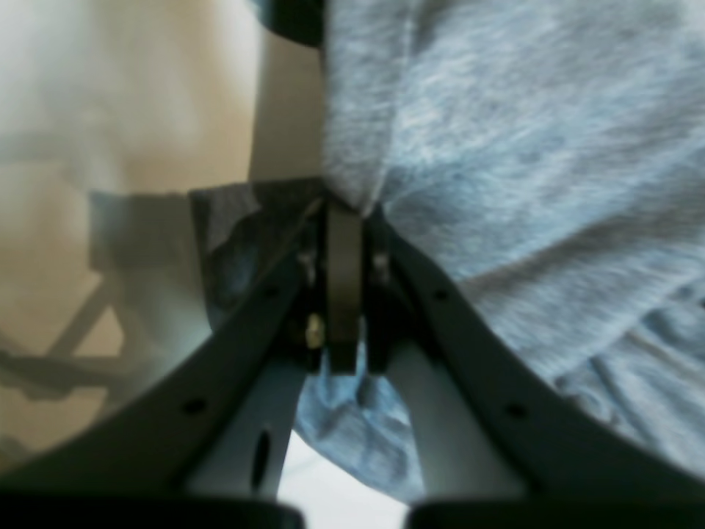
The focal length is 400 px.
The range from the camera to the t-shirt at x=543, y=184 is 5.7 inches.
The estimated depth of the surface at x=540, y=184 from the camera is 5.7 inches.
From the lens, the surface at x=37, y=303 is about 6.1 inches away.
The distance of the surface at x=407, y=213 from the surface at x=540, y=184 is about 1.9 inches.
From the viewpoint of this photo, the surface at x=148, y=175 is 6.0 inches away.
